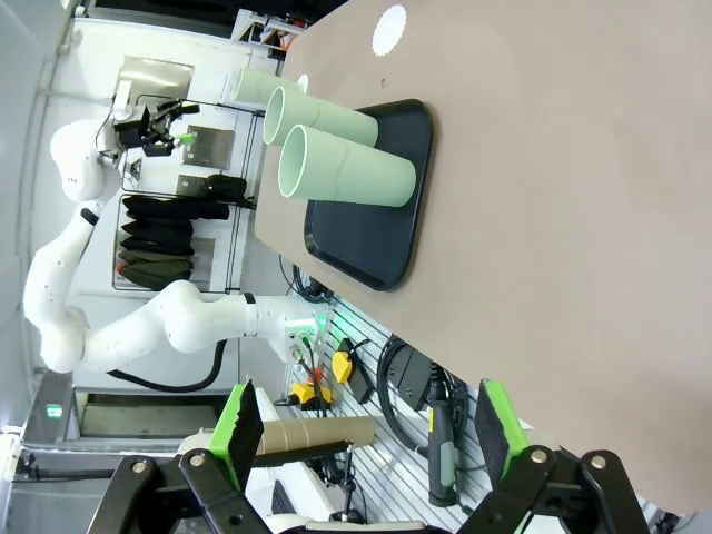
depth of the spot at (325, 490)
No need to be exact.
92 cm
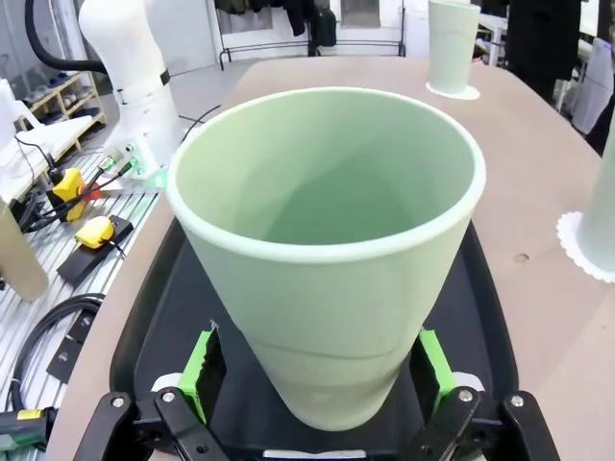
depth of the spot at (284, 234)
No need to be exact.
15 cm
